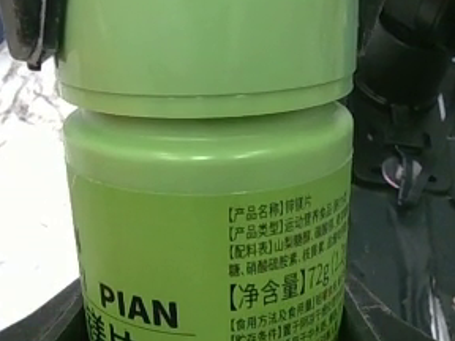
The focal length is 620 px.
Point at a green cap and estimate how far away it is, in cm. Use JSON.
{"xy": [199, 43], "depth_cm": 7.9}
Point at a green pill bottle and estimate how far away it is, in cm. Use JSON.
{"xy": [206, 81], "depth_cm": 8.1}
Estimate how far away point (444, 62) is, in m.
0.427
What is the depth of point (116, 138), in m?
0.087
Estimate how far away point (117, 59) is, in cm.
8.2
